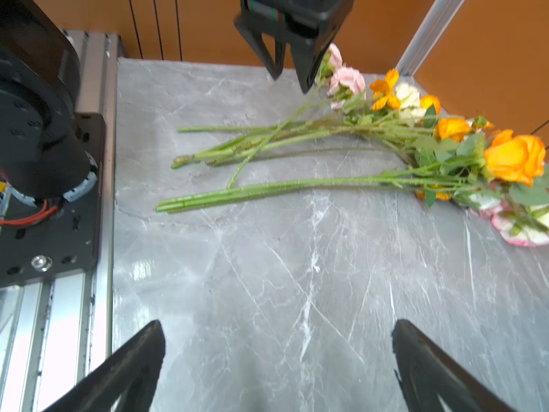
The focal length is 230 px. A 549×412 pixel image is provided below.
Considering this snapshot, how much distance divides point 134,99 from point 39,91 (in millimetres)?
213

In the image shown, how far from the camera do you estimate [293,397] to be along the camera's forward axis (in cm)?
19.8

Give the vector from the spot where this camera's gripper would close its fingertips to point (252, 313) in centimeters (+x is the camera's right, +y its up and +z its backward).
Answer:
(-2.2, -4.8, -12.9)

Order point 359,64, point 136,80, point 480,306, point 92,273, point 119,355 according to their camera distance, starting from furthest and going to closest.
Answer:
point 359,64 > point 136,80 > point 480,306 > point 92,273 > point 119,355

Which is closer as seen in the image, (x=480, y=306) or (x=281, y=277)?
(x=281, y=277)

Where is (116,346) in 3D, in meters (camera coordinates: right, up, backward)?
(-0.127, -0.106, -0.191)

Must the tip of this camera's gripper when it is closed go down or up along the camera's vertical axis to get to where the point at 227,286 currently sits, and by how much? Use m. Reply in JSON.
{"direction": "down", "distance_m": 0.027}

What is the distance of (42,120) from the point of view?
157 millimetres

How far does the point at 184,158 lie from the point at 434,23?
0.711 metres

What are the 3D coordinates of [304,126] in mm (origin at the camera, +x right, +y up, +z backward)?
(48, 118, -361)

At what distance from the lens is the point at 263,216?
0.284 m

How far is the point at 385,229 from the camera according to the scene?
318mm

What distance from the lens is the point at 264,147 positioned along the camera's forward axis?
33.8 centimetres

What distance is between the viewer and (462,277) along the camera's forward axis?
1.000ft

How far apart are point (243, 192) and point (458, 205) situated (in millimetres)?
350

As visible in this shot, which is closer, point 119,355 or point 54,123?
point 119,355

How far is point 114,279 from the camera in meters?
0.215

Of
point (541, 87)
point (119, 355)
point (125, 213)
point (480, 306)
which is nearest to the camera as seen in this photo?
point (119, 355)

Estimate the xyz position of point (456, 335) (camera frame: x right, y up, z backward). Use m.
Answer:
(0.205, -0.136, -0.260)

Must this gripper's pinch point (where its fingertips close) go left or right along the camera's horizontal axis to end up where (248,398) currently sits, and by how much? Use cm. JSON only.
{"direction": "left", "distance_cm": 2.2}

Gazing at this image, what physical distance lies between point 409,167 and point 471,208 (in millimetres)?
113

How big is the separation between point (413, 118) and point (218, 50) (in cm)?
41.3

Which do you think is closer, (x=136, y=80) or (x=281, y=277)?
(x=281, y=277)

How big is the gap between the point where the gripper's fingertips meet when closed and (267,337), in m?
0.138

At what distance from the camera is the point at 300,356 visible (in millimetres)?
215

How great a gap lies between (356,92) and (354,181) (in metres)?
0.179

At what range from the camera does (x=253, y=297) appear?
232 mm
